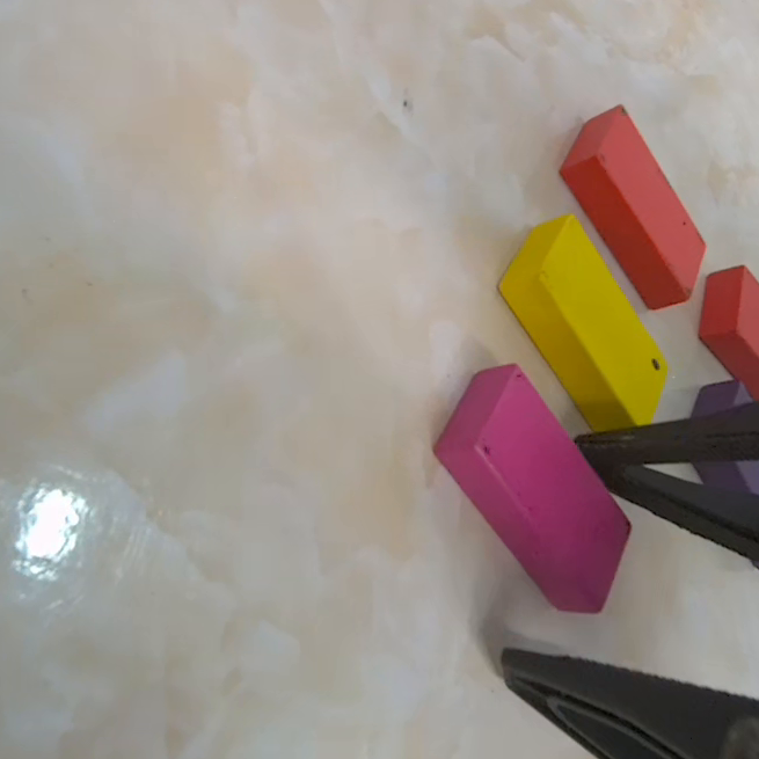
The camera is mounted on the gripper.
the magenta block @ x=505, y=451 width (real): 3.1cm
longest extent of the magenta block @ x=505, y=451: 6.3cm
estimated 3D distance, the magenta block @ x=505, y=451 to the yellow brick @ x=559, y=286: 5.2cm
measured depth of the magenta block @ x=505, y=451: 19.1cm
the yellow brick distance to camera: 21.9cm
